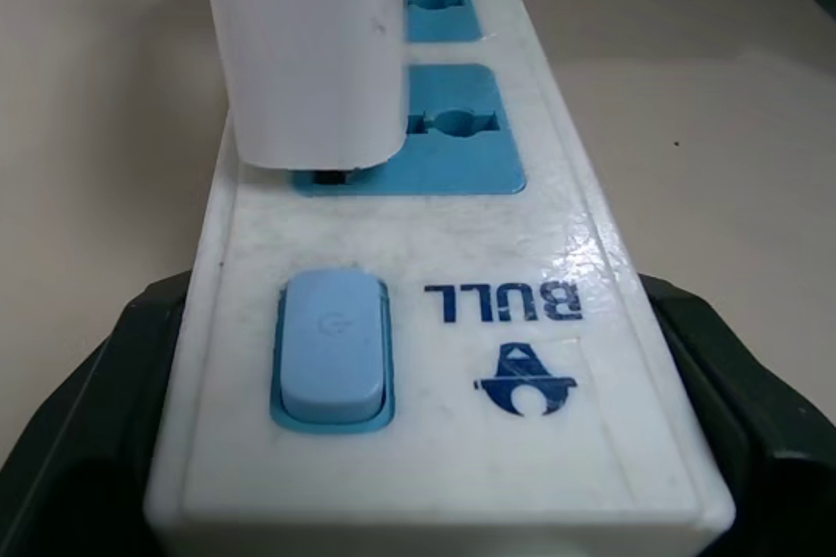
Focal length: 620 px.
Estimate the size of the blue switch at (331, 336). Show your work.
Physical span ≈ 1.8 cm
Edges: (331, 269), (331, 431)
Span in the image = 431 - 269 = 162 px
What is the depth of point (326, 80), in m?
0.070
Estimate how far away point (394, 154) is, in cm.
8.7
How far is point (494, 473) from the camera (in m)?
0.058
